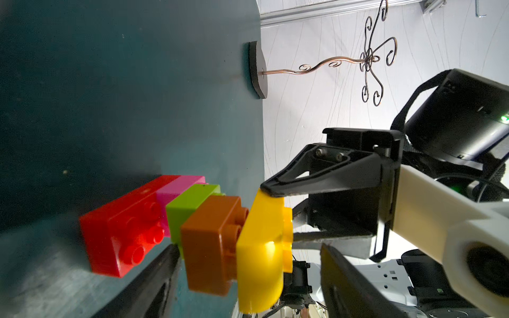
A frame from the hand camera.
Question: In a mirror-image copy of the picture, is the pink brick @ (178, 186) farther left than the yellow round-topped brick @ (261, 248)?
Answer: no

Question: Reading the scene right to left like a line of text, which comes first, the pink brick @ (178, 186) or the yellow round-topped brick @ (261, 248)?
Answer: the yellow round-topped brick

Question: Would the pink brick @ (178, 186) need a longer hook than the yellow round-topped brick @ (261, 248) to pull it in to the camera?
Answer: yes

